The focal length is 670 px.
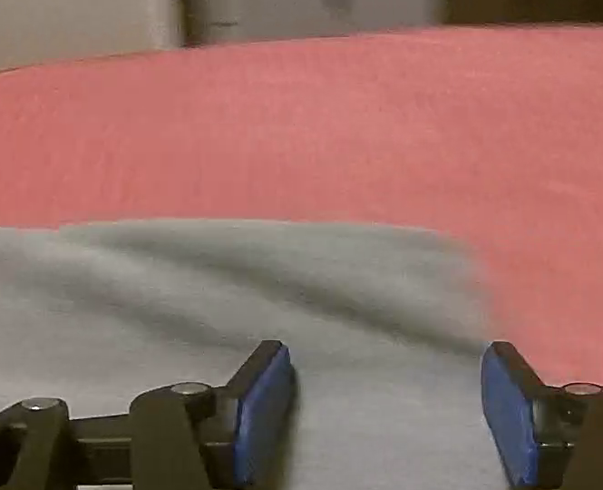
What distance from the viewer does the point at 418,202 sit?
0.24 m

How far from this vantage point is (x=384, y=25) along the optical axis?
4.088 ft

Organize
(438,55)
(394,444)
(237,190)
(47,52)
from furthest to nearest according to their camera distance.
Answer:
(47,52) > (438,55) > (237,190) > (394,444)

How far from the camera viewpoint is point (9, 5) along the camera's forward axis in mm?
1617

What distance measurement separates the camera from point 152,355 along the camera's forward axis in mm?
141

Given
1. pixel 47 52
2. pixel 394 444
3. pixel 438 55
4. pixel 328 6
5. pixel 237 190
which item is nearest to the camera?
pixel 394 444

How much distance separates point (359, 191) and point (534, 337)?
0.09 meters

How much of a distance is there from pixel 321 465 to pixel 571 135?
0.707ft

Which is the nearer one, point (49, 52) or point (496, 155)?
point (496, 155)

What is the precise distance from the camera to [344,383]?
13.4cm

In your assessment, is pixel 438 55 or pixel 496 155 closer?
pixel 496 155

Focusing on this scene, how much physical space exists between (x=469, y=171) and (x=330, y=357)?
0.14 meters

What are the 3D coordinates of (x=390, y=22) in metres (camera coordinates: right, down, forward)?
(0.164, -0.426, 1.245)

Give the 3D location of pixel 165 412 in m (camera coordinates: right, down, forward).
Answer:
(-0.020, 0.024, 0.094)

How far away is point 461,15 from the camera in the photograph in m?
1.30

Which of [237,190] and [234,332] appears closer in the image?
[234,332]

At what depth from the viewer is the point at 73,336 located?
14.4 centimetres

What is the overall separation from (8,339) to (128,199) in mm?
116

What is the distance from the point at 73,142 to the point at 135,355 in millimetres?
189

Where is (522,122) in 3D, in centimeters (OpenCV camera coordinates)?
(9.9, -5.5, 29.2)

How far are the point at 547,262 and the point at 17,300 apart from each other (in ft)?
0.52

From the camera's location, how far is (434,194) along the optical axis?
246mm

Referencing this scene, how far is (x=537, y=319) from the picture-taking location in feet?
0.62
